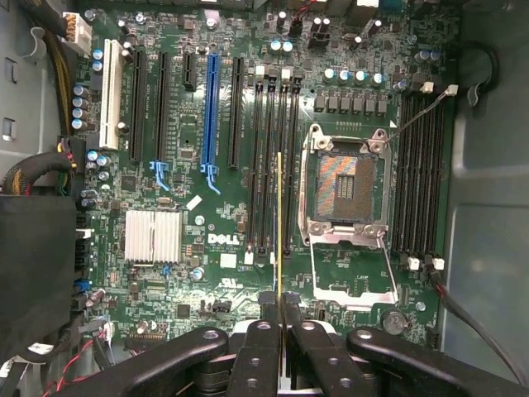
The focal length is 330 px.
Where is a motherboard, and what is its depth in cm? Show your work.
Location: (246, 177)
Opposite edges: (86, 176), (447, 173)
Apparent span = √((447 - 86)² + (176 - 173)²) = 361 px
Actual span ≈ 30.9 cm
Distance from the camera = focal length × actual span / apparent span = 330 × 30.9 / 361 = 28.2 cm
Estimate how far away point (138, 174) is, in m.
0.274
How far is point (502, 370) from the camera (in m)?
0.214
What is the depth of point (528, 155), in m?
0.206
